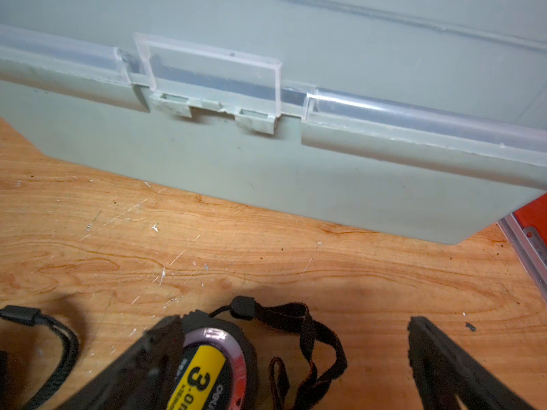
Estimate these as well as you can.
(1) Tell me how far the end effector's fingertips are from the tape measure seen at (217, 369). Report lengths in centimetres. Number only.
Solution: 5.3
